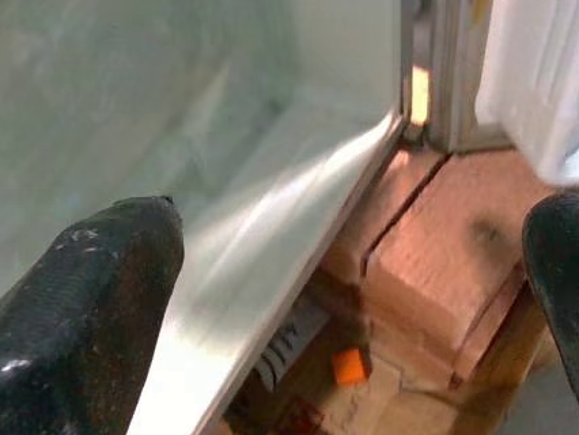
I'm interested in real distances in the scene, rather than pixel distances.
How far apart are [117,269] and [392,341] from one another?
19.19 inches

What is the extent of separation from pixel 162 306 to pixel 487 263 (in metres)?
0.343

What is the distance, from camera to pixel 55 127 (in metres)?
0.280

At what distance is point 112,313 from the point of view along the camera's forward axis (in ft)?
0.231

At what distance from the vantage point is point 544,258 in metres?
0.092

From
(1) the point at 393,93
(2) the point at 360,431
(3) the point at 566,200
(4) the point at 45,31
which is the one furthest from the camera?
(2) the point at 360,431

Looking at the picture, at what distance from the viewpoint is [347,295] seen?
50.8cm

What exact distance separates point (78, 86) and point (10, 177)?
0.056 meters

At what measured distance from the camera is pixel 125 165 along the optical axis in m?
0.331

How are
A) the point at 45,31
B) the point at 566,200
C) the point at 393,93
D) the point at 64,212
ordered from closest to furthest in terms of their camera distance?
1. the point at 566,200
2. the point at 45,31
3. the point at 64,212
4. the point at 393,93

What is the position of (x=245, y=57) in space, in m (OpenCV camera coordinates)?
(-0.031, -0.112, 0.380)

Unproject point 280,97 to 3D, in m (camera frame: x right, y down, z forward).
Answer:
(-0.007, -0.095, 0.425)

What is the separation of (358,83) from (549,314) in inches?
13.19

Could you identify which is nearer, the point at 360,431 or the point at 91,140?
the point at 91,140

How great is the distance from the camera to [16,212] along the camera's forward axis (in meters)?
0.283

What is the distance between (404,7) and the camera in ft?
1.131

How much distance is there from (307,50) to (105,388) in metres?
0.374

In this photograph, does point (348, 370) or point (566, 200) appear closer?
point (566, 200)

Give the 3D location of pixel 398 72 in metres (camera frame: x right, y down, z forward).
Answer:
(0.080, -0.106, 0.389)

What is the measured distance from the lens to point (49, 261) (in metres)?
0.070

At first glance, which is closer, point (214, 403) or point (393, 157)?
point (214, 403)

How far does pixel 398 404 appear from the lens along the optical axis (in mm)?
522

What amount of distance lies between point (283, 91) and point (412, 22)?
11.7 cm
